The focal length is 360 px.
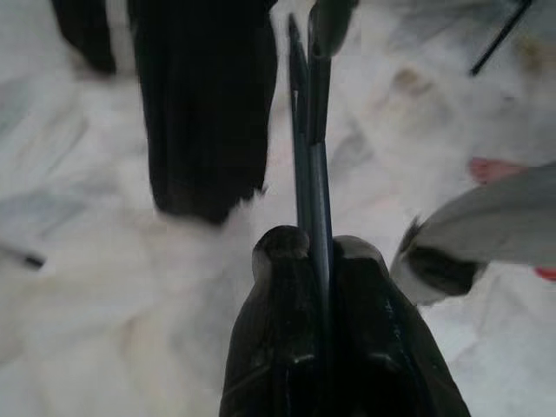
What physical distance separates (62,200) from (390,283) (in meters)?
0.887

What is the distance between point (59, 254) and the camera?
761mm

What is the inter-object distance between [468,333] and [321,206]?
847 millimetres

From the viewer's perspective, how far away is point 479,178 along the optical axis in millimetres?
899

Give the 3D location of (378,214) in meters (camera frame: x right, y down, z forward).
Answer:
(0.225, 0.013, 0.836)

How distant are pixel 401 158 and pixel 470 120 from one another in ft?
0.820

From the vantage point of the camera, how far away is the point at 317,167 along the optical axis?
9.2 cm

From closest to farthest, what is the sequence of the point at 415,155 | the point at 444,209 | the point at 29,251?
the point at 444,209 → the point at 29,251 → the point at 415,155

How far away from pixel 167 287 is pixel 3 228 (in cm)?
38.5

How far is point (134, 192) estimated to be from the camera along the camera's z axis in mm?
810

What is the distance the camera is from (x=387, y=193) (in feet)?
2.812

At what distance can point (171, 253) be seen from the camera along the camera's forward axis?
77.7 centimetres

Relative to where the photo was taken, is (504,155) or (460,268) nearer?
(460,268)

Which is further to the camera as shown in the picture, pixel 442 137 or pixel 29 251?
pixel 442 137

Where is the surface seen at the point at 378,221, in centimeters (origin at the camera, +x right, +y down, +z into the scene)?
(22.4, 2.9, 83.0)

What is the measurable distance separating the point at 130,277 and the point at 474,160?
0.882 meters

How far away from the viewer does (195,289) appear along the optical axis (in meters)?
0.756

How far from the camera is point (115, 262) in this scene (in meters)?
0.763

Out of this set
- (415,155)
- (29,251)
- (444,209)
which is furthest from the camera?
(415,155)

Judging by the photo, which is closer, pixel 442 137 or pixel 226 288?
pixel 226 288

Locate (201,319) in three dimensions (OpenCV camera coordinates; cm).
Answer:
(-16.8, 23.0, 73.4)

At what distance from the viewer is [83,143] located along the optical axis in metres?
0.830

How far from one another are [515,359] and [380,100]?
69.1cm
